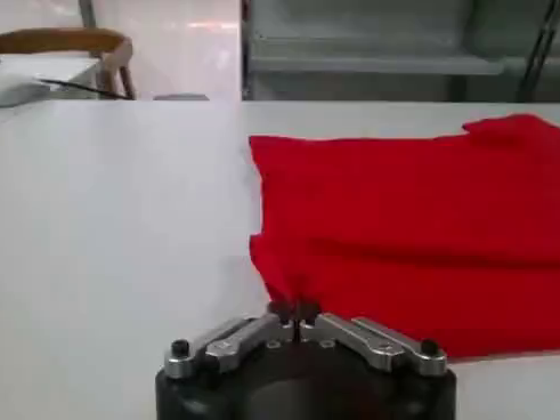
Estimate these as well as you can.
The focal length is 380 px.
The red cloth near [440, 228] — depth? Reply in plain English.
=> Close to 32.0 cm.
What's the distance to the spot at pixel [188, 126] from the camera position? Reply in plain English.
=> That's 53.1 cm.
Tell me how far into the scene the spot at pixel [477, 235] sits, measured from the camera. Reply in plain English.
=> Its depth is about 31.1 cm.
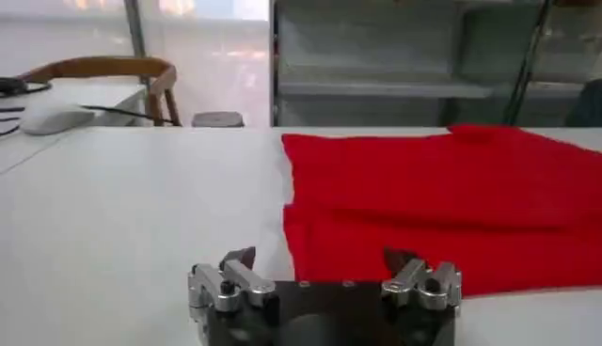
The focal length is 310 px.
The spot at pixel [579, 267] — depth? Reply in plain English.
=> Close to 25.4 cm.
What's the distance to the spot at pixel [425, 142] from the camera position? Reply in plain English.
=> That's 50.3 cm.
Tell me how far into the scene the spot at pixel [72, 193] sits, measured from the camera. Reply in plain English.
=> Its depth is about 33.9 cm.
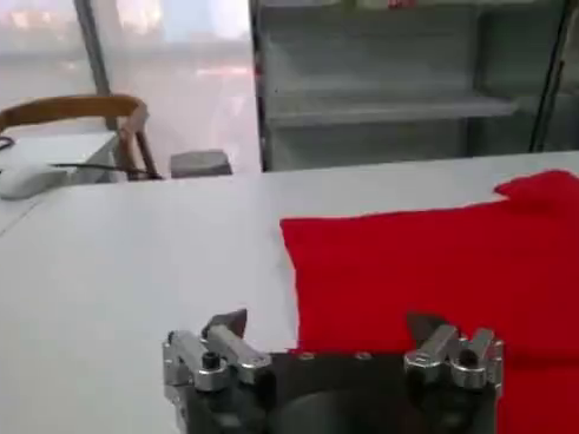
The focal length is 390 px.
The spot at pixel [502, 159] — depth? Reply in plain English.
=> Close to 66.9 cm.
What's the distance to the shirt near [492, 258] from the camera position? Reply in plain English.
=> That's 39.5 cm.
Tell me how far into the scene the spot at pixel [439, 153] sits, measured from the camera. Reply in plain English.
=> Its depth is about 176.0 cm.
